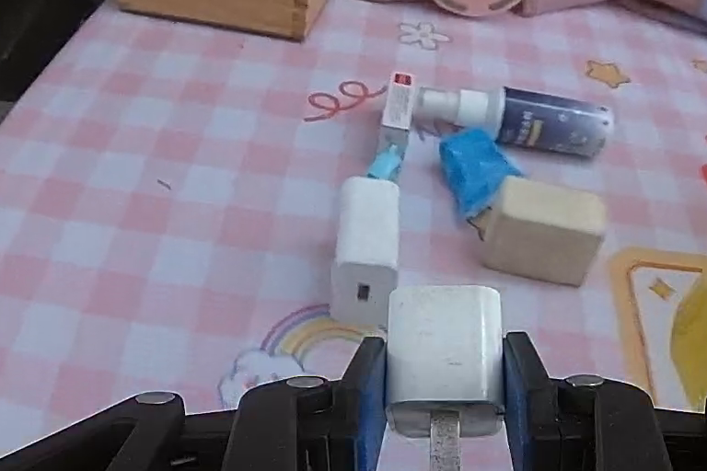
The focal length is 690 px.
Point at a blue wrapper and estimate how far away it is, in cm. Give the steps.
Pixel: (472, 173)
Edges: (447, 187), (497, 146)
Size in pixels = √((497 - 447)² + (187 - 146)²) = 65 px
True size ≈ 3.7 cm
Distance = focal length × true size / size in pixels = 690 × 3.7 / 65 = 39.3 cm
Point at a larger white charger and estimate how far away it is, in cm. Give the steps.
Pixel: (368, 246)
Edges: (360, 326), (372, 177)
Size in pixels = √((372 - 360)² + (326 - 177)²) = 149 px
True size ≈ 6.8 cm
Distance = focal length × true size / size in pixels = 690 × 6.8 / 149 = 31.5 cm
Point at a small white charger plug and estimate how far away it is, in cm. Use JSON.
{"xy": [446, 361], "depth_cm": 13.5}
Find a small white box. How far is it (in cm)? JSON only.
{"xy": [399, 101], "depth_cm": 38.5}
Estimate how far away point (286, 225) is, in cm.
34.1
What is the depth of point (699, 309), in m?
0.21
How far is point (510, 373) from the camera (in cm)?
12.4
